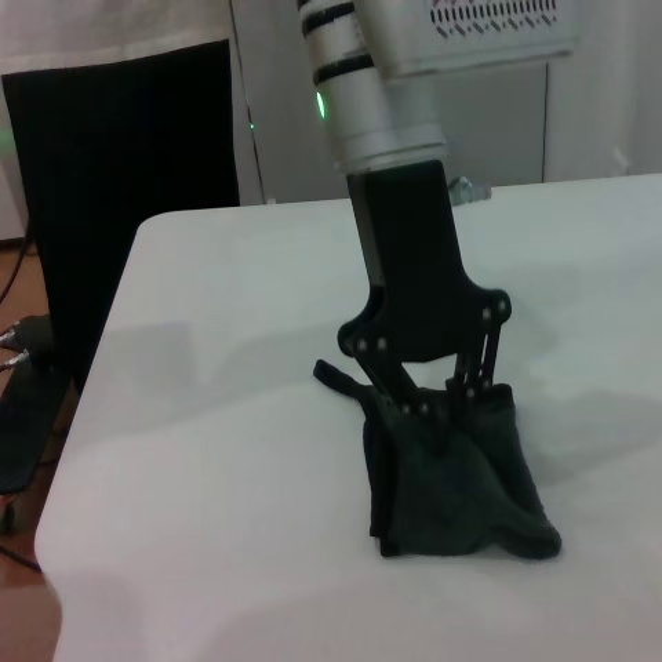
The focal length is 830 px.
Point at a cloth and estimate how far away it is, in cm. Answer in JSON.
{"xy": [451, 483], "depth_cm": 40.5}
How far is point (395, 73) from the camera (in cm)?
32.0
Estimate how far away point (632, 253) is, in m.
0.644
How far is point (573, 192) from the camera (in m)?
0.736
